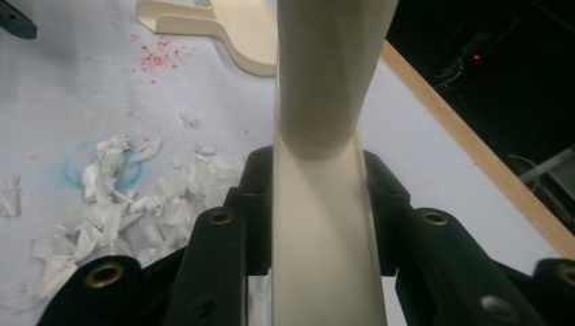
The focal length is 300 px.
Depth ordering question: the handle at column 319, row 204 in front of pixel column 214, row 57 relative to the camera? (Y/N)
Y.
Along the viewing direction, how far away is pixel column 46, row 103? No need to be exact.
22 cm.
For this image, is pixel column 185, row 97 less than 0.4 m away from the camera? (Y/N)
Y.
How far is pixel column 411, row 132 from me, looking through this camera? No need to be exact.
36 cm.
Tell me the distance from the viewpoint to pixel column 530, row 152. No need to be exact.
137 cm.
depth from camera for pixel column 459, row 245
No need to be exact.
6 cm.
